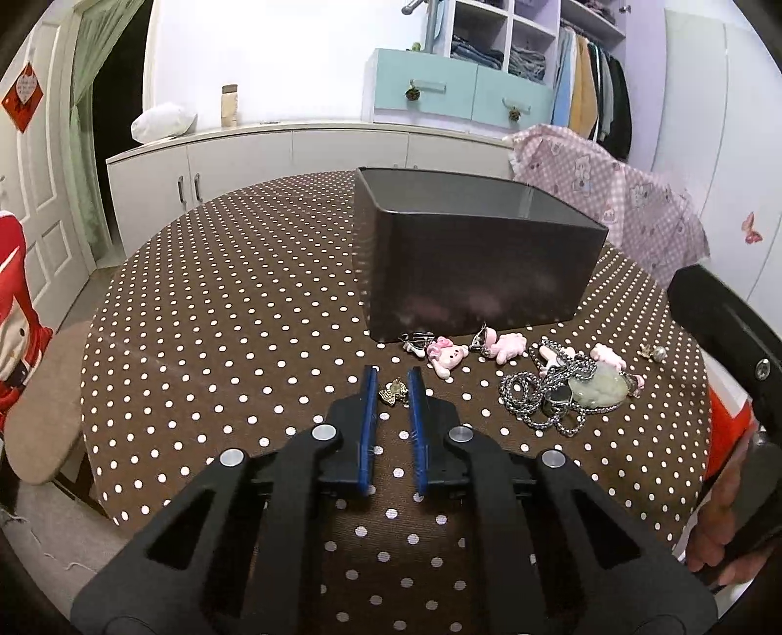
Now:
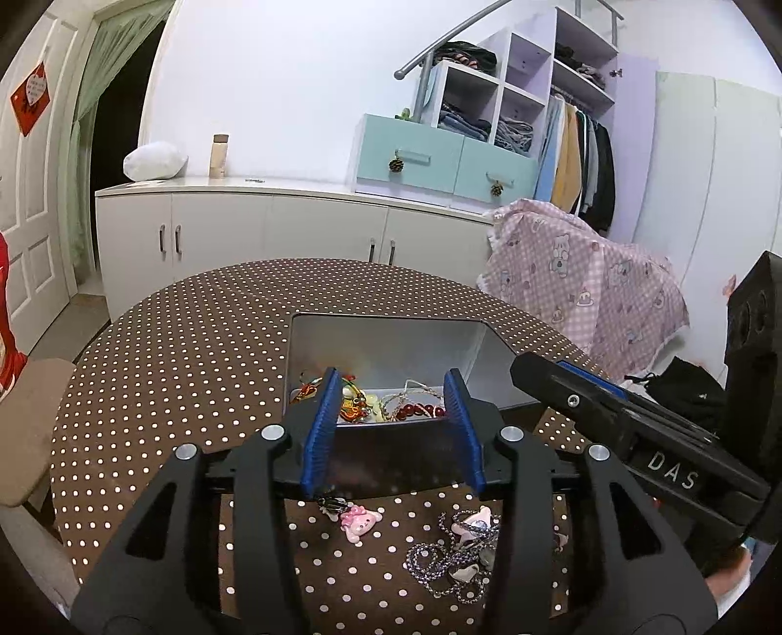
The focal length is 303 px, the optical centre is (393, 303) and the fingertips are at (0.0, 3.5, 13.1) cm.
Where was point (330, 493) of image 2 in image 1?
[412, 330]
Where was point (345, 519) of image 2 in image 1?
[433, 350]
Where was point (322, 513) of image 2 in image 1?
[406, 351]
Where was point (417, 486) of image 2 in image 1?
[496, 321]
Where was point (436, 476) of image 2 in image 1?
[511, 317]
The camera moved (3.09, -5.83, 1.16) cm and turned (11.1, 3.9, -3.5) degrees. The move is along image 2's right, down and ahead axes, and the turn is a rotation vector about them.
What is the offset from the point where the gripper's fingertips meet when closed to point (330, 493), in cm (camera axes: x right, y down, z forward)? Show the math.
Match in image 1: (412, 330)
Lens distortion: too large to triangulate
Depth ≈ 13.1 cm
Right of the camera ≈ -3.3 cm
Down from the camera ≈ 9.8 cm
From the fingertips = (right, down, depth) − fingertips = (-3.3, 9.8, 13.1) − (0.0, 3.5, 13.1) = (-3.3, 6.3, 0.0) cm
Between the fingers? no
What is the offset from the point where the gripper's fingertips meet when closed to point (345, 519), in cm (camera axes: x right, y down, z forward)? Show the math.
Match in image 1: (433, 350)
Lens distortion: too large to triangulate
Depth ≈ 12.1 cm
Right of the camera ≈ -2.4 cm
Down from the camera ≈ 10.8 cm
From the fingertips = (right, down, depth) − fingertips = (-2.4, 10.8, 12.1) − (0.0, 3.5, 13.1) = (-2.4, 7.3, -1.0) cm
Between the fingers? no
